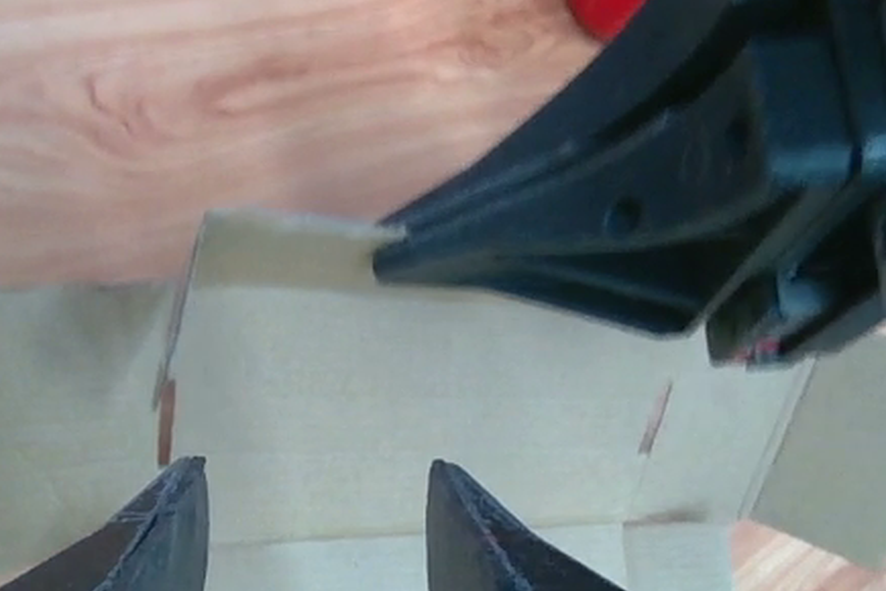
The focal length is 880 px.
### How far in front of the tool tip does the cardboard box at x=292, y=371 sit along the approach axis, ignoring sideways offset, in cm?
about 8.9 cm

